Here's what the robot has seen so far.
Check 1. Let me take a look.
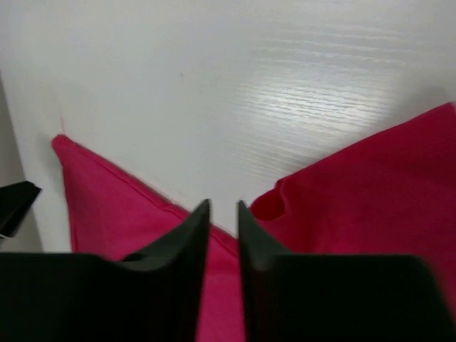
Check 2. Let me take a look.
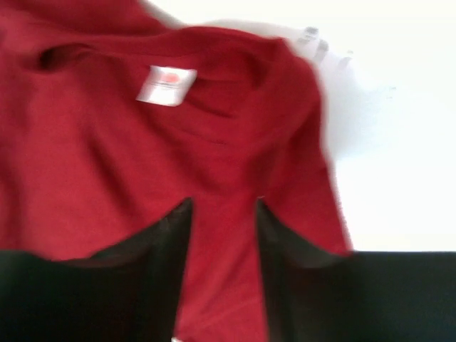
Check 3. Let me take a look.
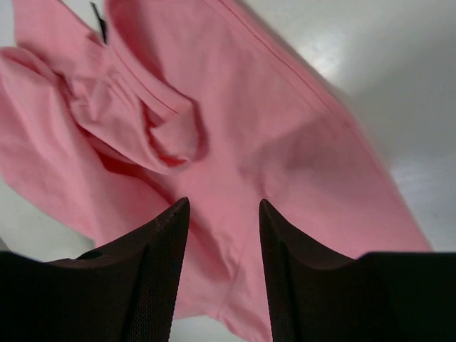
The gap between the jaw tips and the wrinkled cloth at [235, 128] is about 54 millimeters.
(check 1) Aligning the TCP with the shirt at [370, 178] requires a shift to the right.
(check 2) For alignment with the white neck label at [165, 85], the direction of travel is left.
